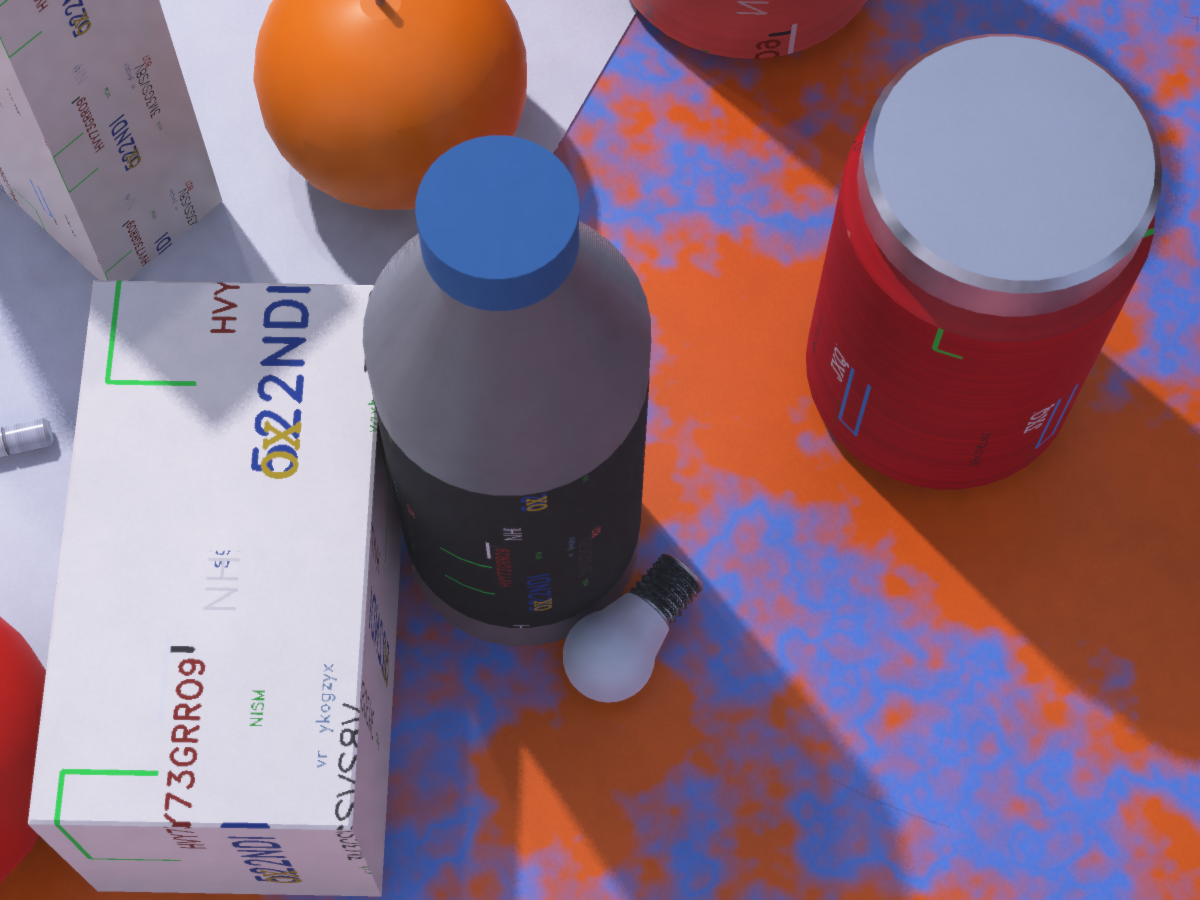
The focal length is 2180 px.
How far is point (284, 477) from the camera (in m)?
0.485
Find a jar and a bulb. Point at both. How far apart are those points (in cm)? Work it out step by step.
Jar: at (979, 257), depth ≈ 46.2 cm
Bulb: at (628, 633), depth ≈ 52.5 cm
Offset in the image plane ≈ 11.2 cm
Depth offset = 52.5 - 46.2 = 6.3 cm
Distance = √(offset in the image plane² + depth offset²) = √(11.2² + 6.3²) = 12.9 cm
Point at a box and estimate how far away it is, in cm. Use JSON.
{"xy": [223, 598], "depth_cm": 47.4}
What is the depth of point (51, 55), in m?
0.488
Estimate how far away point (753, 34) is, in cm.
59.4
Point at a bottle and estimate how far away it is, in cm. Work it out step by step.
Position in the image: (511, 395)
Opposite edges: (372, 390), (648, 390)
Size in pixels = 648 - 372 = 276 px
Physical size ≈ 5.7 cm
Depth = focal length · physical size / size in pixels = 2180 · 5.7 / 276 = 45.0 cm
